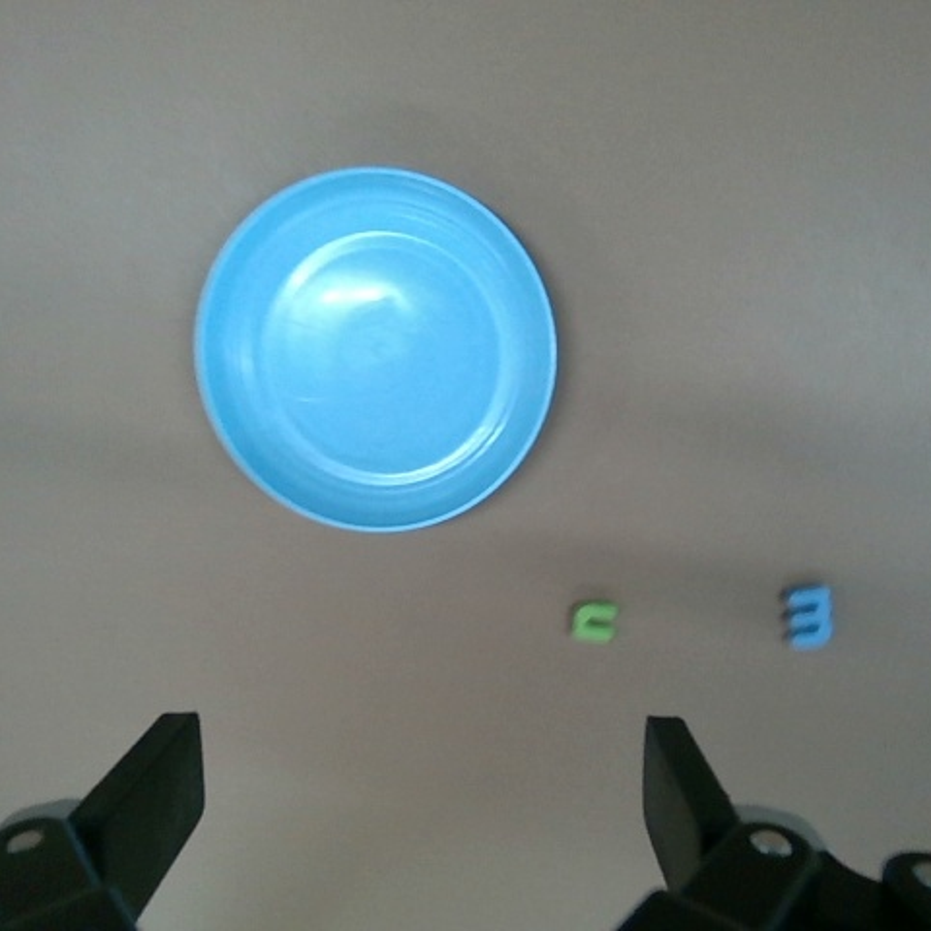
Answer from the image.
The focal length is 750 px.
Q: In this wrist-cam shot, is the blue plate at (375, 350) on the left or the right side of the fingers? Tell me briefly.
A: Hmm, left.
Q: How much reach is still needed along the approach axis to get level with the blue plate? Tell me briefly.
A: 279 mm forward.
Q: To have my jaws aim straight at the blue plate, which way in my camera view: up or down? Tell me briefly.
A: Direction: up.
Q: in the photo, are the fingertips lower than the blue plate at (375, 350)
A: Yes.
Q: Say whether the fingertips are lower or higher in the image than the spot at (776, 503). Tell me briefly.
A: The fingertips are lower in the image.
